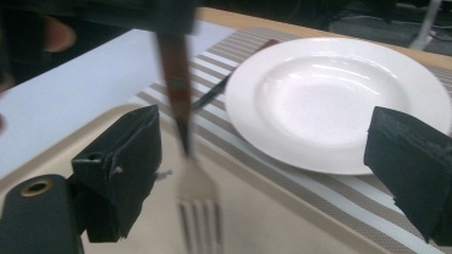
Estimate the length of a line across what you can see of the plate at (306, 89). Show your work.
Physical size ≈ 20.3 cm
Opposite edges: (226, 106), (451, 106)
Size in the image = 451 - 226 = 225 px
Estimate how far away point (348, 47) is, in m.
0.328
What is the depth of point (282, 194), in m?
0.214
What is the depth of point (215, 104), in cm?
32.6
